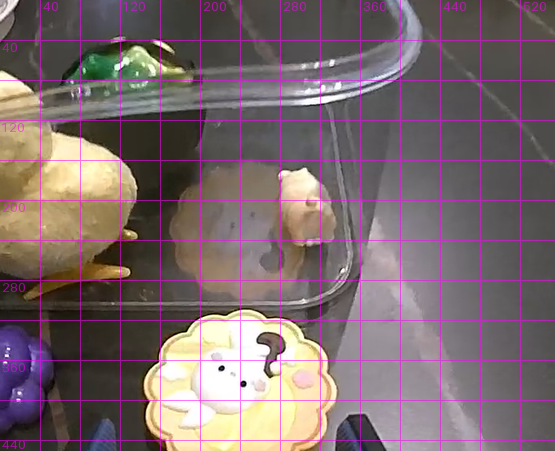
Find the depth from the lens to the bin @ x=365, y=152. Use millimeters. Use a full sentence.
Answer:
Measured from the camera, the bin @ x=365, y=152 is 118mm away.
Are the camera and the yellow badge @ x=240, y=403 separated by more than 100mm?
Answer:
Yes
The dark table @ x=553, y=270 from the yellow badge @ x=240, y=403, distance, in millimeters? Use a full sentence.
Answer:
Measured point to point, the dark table @ x=553, y=270 and the yellow badge @ x=240, y=403 are 138mm apart.
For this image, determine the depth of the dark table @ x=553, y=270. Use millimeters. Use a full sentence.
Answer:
The dark table @ x=553, y=270 is at a depth of 176mm.
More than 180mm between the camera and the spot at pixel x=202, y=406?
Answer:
No
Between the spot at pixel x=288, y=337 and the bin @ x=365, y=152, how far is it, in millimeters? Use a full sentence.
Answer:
The spot at pixel x=288, y=337 lies at a distance from the bin @ x=365, y=152 of about 64mm.
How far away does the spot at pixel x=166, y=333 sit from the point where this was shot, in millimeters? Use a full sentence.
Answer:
The picture puts the spot at pixel x=166, y=333 at a depth of 162mm.
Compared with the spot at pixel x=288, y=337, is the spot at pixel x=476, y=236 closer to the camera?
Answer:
No
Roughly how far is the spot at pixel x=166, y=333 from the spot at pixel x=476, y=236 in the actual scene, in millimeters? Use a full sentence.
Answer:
The estimated distance from the spot at pixel x=476, y=236 to the spot at pixel x=166, y=333 is 128mm.
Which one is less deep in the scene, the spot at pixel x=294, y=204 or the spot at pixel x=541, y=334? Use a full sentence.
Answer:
From the camera's viewpoint, the closer of the spot at pixel x=294, y=204 and the spot at pixel x=541, y=334 is the spot at pixel x=294, y=204.
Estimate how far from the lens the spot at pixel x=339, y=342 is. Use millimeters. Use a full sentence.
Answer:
The estimated depth of the spot at pixel x=339, y=342 from the camera is 159mm.
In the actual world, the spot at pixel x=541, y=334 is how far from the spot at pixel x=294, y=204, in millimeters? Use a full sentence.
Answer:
The direct distance between the spot at pixel x=541, y=334 and the spot at pixel x=294, y=204 works out to 109mm.
